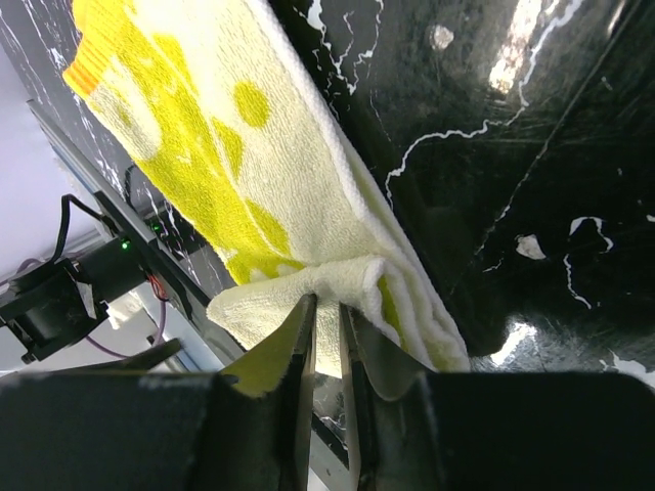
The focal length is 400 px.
Query: Can you tell how far the surface at (x=117, y=67) is from the camera?
Result: 6.5 in
Query: Has the surface at (x=521, y=181) got more than 2 in of space between it and the camera? Answer yes or no.
Result: Yes
Query: The surface at (x=248, y=171) or the surface at (x=18, y=84): which one is farther away from the camera?
Result: The surface at (x=18, y=84)
Query: From where this photo was taken, how far away is the surface at (x=160, y=30)?
Result: 5.2 in
